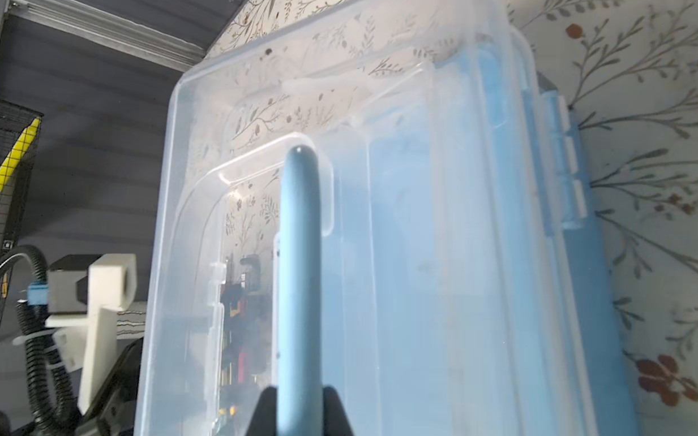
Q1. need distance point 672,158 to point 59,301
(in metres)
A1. 0.329

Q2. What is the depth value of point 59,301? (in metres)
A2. 0.220

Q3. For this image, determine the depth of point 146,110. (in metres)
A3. 0.759

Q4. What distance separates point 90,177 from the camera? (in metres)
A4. 0.682

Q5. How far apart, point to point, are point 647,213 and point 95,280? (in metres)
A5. 0.292

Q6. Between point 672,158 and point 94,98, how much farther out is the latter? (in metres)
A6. 0.511

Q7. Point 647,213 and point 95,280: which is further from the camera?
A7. point 95,280

